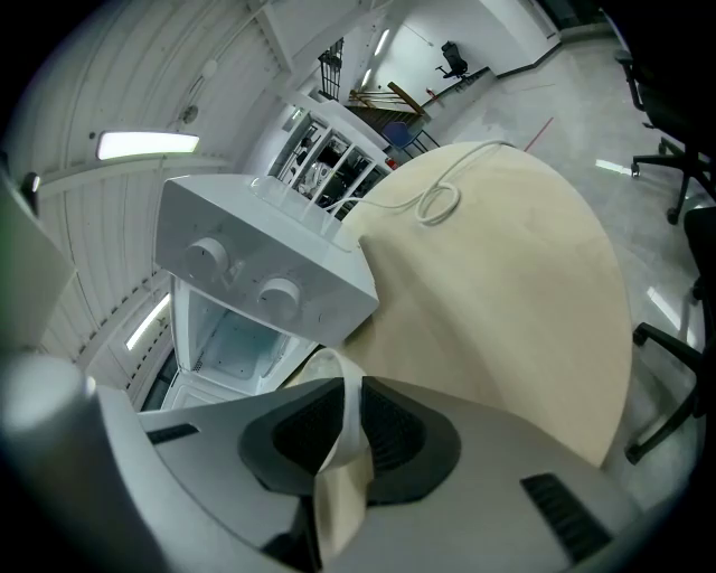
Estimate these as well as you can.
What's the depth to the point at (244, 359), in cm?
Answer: It's roughly 42.2 cm from the lens.
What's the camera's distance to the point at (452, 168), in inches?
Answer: I'd say 7.7 in.
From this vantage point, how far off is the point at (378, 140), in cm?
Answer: Looks like 356.0 cm.
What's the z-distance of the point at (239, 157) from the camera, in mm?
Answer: Roughly 2212 mm.
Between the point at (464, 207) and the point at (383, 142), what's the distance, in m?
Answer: 5.258 m
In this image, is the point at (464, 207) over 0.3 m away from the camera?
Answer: No
